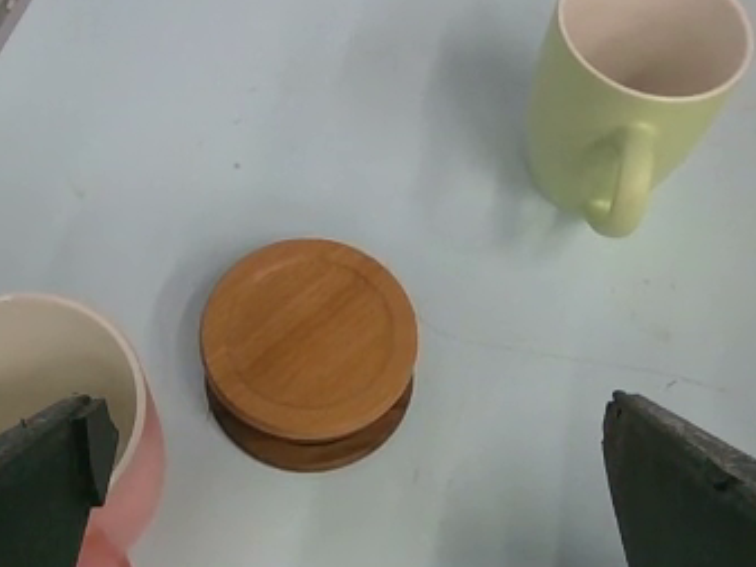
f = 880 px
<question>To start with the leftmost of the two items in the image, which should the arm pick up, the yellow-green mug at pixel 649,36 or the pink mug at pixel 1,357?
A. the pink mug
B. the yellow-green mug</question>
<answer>A.</answer>
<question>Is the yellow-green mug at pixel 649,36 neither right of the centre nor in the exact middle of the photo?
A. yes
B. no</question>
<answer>B.</answer>
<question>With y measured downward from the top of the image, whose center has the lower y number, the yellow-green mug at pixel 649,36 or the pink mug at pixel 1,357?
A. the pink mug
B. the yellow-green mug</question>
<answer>B.</answer>
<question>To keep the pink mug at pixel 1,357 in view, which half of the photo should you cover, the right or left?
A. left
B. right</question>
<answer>B.</answer>
